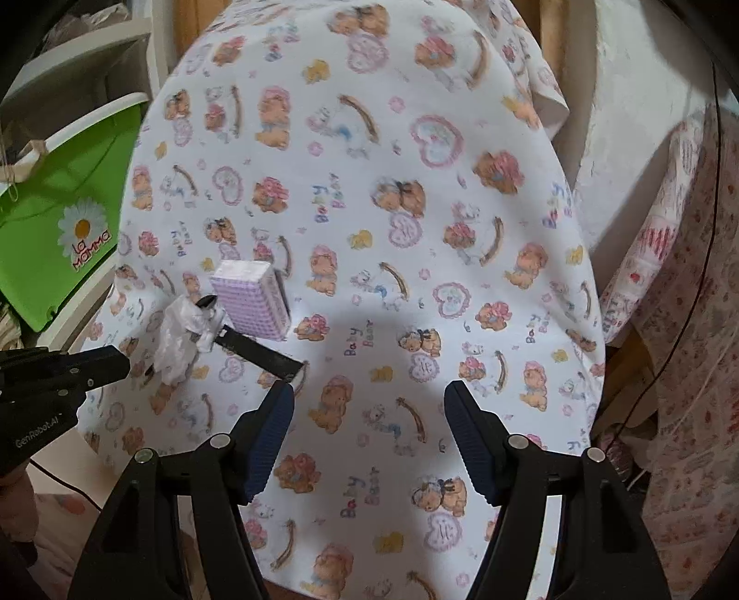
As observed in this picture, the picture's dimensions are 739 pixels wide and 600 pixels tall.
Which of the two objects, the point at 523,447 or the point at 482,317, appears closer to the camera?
the point at 523,447

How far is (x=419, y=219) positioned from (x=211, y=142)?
7.00 inches

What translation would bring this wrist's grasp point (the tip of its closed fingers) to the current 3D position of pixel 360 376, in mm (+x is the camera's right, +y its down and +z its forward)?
(-9, 16, 92)

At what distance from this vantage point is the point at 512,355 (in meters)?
0.226

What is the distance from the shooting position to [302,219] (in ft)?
0.678

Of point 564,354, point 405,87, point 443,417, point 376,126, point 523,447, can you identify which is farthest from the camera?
point 564,354

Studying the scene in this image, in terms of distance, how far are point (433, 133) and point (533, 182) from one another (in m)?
0.069

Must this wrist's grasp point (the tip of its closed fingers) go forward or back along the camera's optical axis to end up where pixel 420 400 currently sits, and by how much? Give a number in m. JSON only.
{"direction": "forward", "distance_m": 0.075}

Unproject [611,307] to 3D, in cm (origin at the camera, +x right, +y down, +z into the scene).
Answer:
(27.8, -0.4, 23.9)

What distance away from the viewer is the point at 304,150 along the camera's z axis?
17.1 cm

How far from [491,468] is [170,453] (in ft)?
0.770

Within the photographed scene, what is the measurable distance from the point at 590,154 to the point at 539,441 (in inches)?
12.59

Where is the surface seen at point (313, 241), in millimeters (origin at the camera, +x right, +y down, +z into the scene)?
(-44, -55, 218)

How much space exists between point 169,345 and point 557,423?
0.324 metres

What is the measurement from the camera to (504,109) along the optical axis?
0.119m

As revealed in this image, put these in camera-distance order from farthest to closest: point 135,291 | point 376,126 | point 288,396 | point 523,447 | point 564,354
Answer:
1. point 135,291
2. point 564,354
3. point 376,126
4. point 288,396
5. point 523,447

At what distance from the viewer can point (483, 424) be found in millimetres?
81

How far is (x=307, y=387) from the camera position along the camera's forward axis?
21.6 cm

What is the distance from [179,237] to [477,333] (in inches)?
11.94

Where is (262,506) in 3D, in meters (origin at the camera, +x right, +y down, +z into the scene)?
(-0.072, 0.132, 0.149)

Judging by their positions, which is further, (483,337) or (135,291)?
(135,291)

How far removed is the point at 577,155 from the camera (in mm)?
240

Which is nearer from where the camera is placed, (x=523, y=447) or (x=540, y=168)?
(x=523, y=447)

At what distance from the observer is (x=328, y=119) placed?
15.4 centimetres

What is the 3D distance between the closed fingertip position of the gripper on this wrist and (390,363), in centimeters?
10.1

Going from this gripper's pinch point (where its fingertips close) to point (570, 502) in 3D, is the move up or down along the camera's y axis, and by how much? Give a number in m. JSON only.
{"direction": "down", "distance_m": 0.018}

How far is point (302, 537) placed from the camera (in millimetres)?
135
